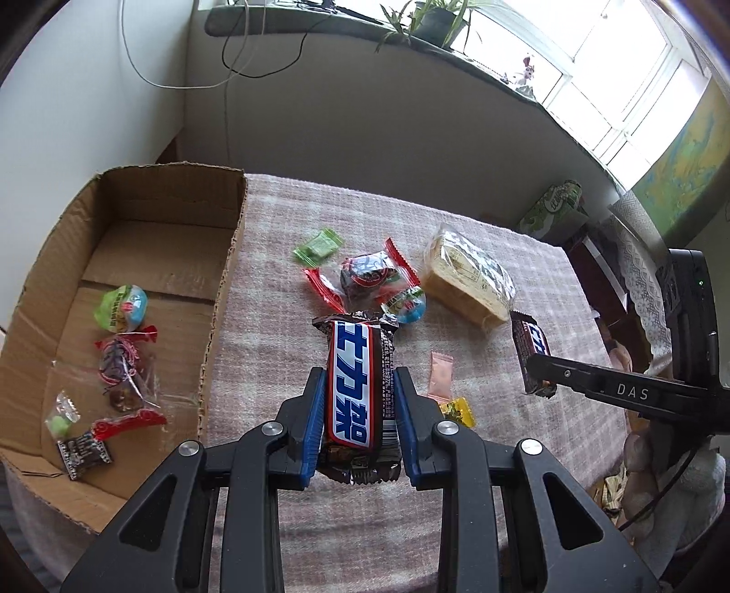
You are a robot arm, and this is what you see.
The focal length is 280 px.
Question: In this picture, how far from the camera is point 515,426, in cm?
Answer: 22.9cm

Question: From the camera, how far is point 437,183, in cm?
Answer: 75.4cm

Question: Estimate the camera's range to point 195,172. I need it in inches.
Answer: 7.4in

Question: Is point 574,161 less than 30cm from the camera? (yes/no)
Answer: no

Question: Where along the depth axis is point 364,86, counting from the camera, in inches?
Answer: 19.3in

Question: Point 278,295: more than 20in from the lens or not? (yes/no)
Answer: no

